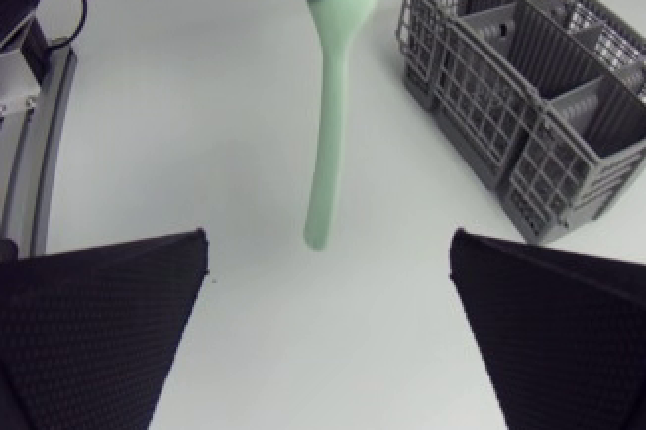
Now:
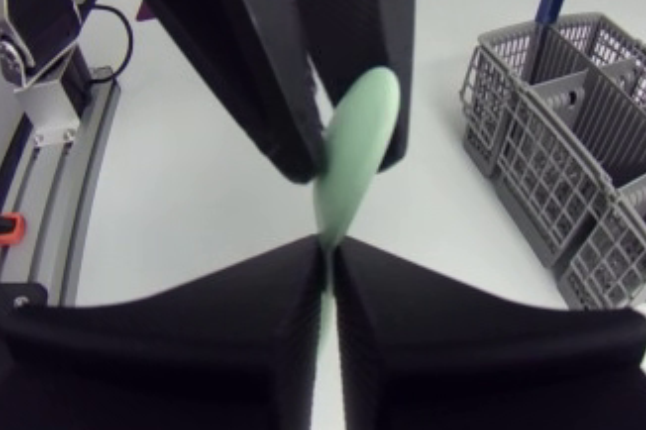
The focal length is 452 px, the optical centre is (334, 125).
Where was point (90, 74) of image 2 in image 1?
[47, 43]
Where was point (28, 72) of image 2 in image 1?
out of view
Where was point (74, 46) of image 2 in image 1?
[32, 17]
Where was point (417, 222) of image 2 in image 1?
[362, 155]
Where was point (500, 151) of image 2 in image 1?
[436, 82]
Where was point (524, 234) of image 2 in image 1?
[466, 161]
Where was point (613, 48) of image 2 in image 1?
out of view
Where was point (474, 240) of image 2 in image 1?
[418, 168]
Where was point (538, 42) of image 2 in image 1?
out of view
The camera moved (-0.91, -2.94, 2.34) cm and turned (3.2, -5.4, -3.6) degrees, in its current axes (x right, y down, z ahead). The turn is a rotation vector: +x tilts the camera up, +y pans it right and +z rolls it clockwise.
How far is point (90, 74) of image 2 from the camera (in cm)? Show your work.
In image 1: (47, 43)
Lens distortion: too large to triangulate
Estimated depth ≈ 43.6 cm
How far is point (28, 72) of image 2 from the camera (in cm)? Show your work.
In image 1: out of view, so can't triangulate
Estimated depth ≈ 34.8 cm
